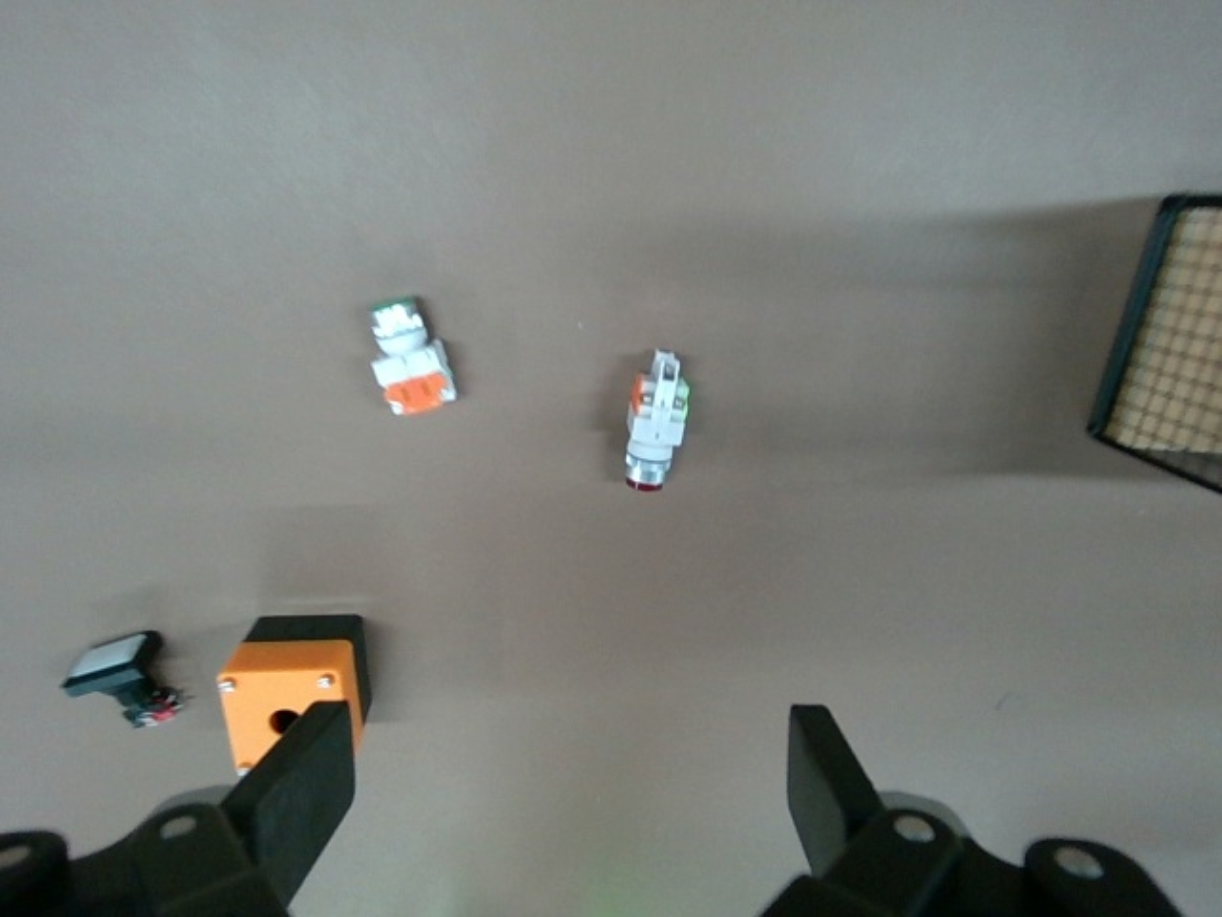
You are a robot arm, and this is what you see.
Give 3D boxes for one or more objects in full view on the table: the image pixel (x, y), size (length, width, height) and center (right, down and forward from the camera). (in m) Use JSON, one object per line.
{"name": "white and orange toy", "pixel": [413, 371], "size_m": [0.062, 0.040, 0.028], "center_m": [-0.116, -0.061, 0.433]}
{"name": "white and orange toy", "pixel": [659, 402], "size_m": [0.083, 0.034, 0.037], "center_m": [0.025, -0.024, 0.455]}

